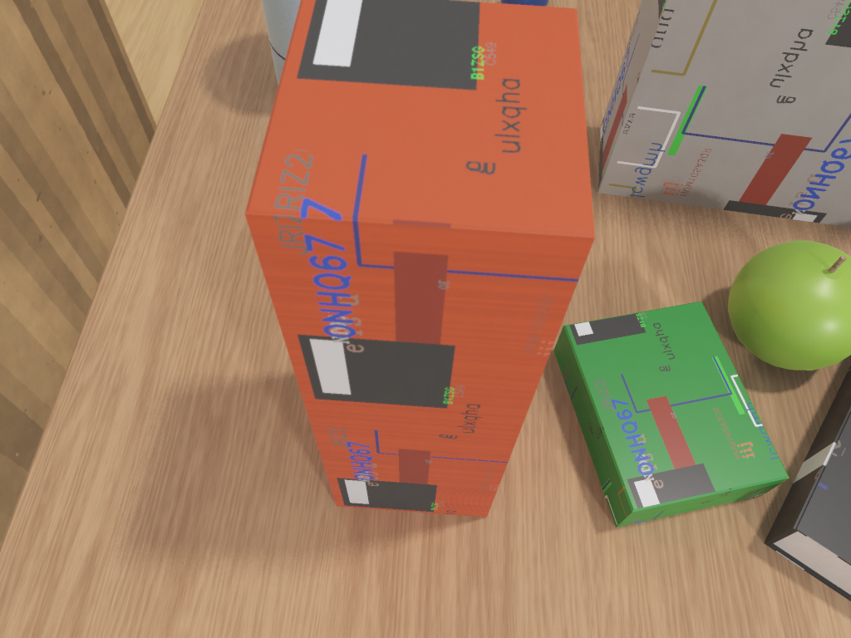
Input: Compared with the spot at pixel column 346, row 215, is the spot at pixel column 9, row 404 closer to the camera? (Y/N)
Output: N
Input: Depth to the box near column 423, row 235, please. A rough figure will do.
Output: 130 millimetres
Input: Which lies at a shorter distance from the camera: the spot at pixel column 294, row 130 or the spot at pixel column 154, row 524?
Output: the spot at pixel column 294, row 130
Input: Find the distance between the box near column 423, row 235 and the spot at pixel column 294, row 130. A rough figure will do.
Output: 36 millimetres
